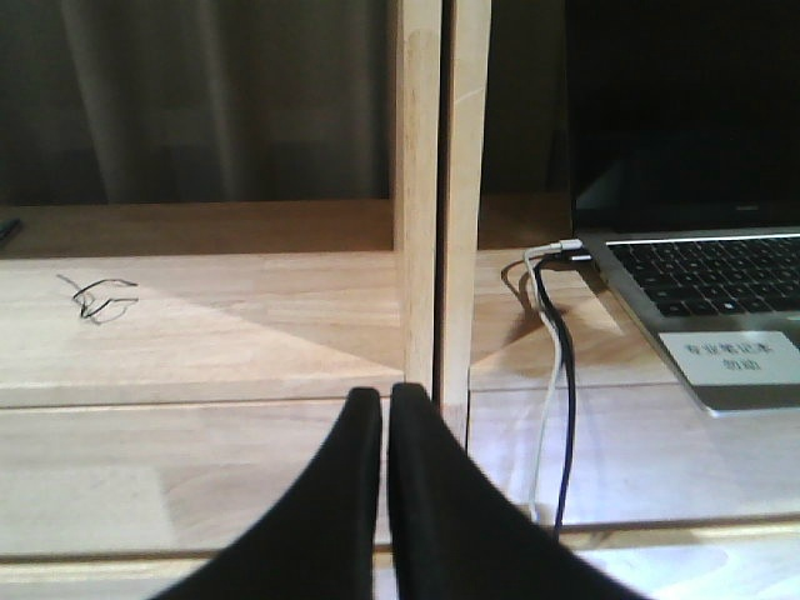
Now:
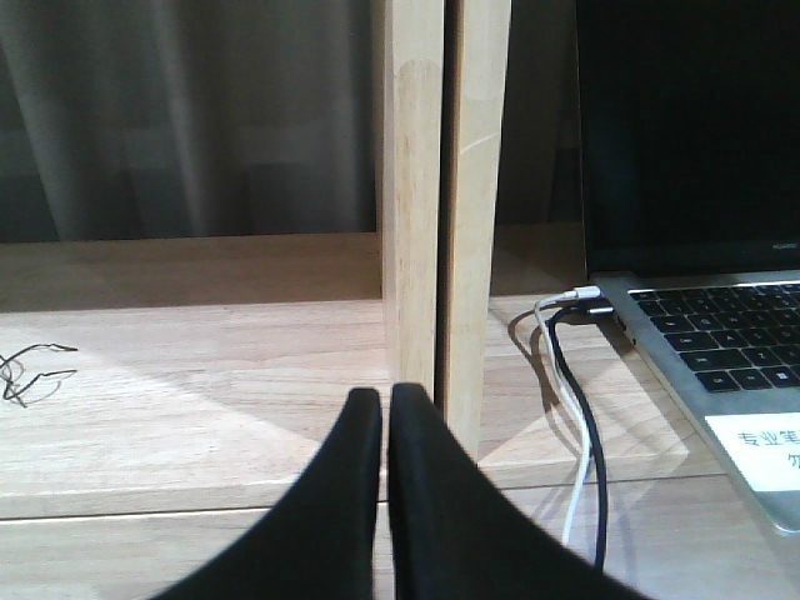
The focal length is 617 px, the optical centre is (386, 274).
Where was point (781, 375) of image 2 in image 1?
[728, 305]
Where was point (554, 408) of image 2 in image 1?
[535, 330]
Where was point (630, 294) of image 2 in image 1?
[607, 245]
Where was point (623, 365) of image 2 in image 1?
[596, 300]
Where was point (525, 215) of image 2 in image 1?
[524, 188]
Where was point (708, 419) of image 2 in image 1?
[661, 335]
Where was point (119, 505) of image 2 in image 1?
[181, 394]
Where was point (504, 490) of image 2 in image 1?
[491, 391]
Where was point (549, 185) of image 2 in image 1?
[545, 161]
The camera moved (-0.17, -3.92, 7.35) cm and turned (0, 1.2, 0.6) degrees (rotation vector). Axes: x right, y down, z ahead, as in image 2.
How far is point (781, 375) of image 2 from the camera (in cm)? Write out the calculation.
In image 1: (728, 305)
Lens distortion: small
Corrected for the turn = (728, 305) rotated by (0, -1.2, -0.6) degrees = (712, 301)
Disparity in y = 301 - 375 = -74 px
Pixels from centre = 301 - 274 = 27 px
Depth = (focal length * move down - pixels from centre * move ahead) / disparity = (617 * (-3.92) - 27 * 7.35) / (-74) = (-2418.64 - 198.45) / (-74) = -2617.09 / (-74) = 35.4 cm
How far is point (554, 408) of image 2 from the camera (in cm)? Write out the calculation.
In image 1: (535, 330)
Lens distortion: small
Corrected for the turn = (535, 330) rotated by (0, -1.2, -0.6) degrees = (522, 328)
Disparity in y = 328 - 408 = -80 px
Pixels from centre = 328 - 274 = 54 px
Depth = (focal length * move down - pixels from centre * move ahead) / disparity = (617 * (-3.92) - 54 * 7.35) / (-80) = (-2418.64 - 396.9) / (-80) = -2815.54 / (-80) = 35.2 cm
